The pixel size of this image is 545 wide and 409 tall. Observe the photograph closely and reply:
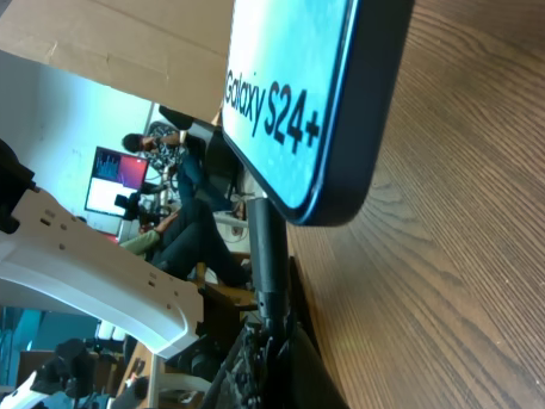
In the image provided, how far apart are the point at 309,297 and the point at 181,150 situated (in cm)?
323.7

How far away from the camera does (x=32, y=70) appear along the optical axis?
139.97 inches

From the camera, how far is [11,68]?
11.523 ft

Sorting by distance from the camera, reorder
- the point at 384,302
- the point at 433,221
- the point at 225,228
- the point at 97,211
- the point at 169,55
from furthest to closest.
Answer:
the point at 225,228, the point at 97,211, the point at 169,55, the point at 384,302, the point at 433,221

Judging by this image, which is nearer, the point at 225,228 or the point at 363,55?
the point at 363,55

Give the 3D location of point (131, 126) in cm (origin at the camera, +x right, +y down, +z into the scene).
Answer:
(-136.2, -75.3, 380.0)

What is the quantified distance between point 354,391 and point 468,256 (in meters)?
0.182

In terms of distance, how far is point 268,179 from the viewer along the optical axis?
0.070 m

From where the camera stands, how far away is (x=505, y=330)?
0.833ft

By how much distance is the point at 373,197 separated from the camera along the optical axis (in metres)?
0.435

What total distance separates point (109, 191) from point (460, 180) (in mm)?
2749

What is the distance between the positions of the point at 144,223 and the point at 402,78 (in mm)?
2254

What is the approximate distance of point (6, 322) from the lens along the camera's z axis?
3.869m

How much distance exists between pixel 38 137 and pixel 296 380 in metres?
4.289

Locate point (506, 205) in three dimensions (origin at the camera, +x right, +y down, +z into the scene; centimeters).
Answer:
(17.1, 0.1, 27.6)

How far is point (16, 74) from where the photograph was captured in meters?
3.533

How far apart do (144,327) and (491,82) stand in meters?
0.378

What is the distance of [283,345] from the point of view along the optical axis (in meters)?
0.079

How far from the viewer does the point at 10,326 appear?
3.867 m

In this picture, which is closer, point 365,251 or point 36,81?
point 365,251

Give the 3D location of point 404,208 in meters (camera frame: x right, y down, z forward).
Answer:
(0.132, 0.004, 0.380)

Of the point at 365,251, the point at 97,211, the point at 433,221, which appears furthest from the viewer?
the point at 97,211

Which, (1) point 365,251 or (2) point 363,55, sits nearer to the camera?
(2) point 363,55
